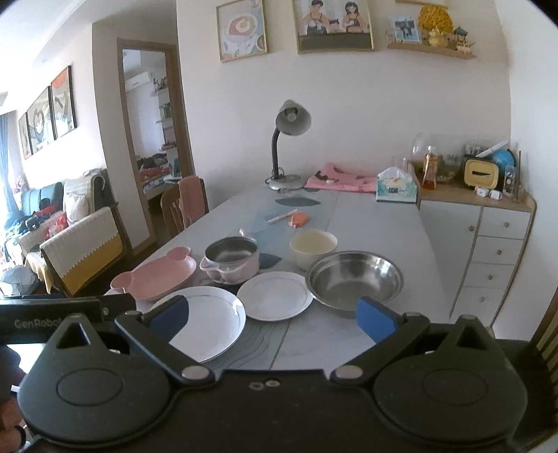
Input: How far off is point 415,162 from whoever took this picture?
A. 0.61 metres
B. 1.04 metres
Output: B.
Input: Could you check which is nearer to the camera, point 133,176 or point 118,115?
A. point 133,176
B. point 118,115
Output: B.
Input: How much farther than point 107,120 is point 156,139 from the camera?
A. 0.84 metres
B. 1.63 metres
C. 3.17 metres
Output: B.
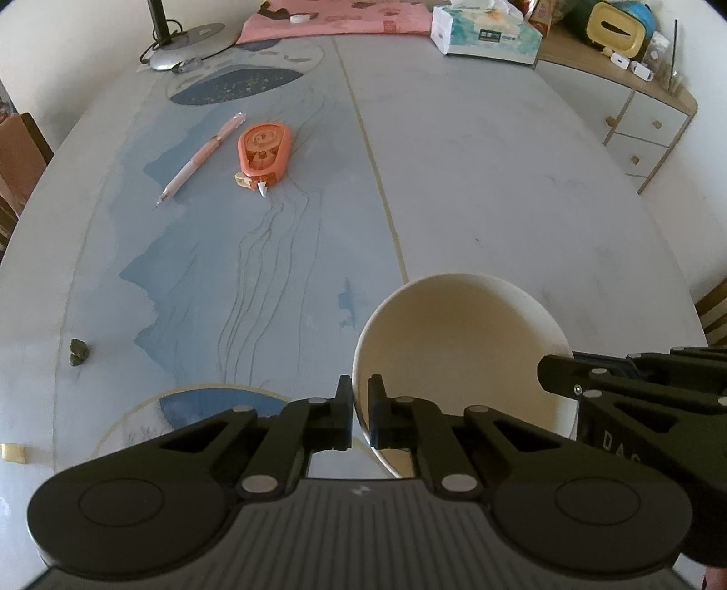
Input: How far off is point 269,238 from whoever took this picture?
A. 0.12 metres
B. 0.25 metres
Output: B.
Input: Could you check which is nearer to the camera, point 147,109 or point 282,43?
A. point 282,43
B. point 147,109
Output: B.
